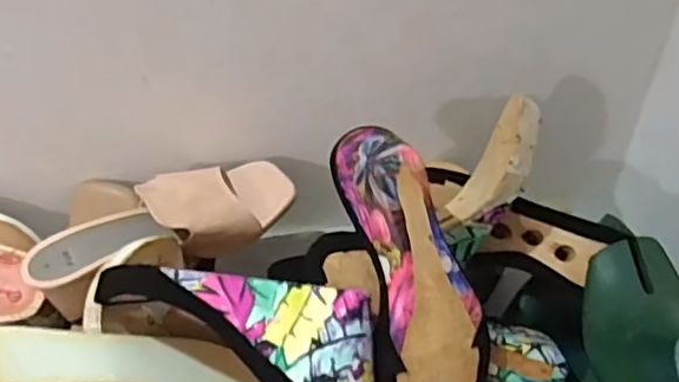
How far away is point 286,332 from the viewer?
46.2 centimetres

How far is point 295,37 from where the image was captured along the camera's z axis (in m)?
0.62

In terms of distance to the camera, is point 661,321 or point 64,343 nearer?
point 661,321

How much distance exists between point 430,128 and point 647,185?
236 mm

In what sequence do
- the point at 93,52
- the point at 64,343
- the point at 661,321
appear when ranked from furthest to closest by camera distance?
1. the point at 93,52
2. the point at 64,343
3. the point at 661,321

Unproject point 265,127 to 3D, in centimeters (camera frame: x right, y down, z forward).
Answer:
(-6.9, -5.9, 68.0)

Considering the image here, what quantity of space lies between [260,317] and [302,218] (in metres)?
0.32

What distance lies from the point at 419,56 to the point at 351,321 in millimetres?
296

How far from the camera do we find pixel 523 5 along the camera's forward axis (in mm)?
637

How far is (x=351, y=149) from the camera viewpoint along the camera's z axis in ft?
1.59

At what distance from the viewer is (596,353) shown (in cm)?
46.9

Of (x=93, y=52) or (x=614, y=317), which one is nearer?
(x=614, y=317)

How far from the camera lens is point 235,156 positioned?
694 millimetres

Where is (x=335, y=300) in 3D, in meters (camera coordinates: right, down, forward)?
(-0.001, 0.075, 0.451)

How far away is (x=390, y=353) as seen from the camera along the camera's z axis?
0.45 meters

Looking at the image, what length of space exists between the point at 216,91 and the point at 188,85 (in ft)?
0.08

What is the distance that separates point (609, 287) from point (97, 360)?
39.3cm

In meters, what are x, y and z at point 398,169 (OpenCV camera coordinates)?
(0.041, -0.013, 0.451)

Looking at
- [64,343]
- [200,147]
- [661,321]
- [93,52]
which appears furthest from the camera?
[200,147]

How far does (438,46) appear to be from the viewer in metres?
0.64

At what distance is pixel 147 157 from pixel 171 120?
2.07 inches

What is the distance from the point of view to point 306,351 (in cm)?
44.7

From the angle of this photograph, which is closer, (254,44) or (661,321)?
(661,321)
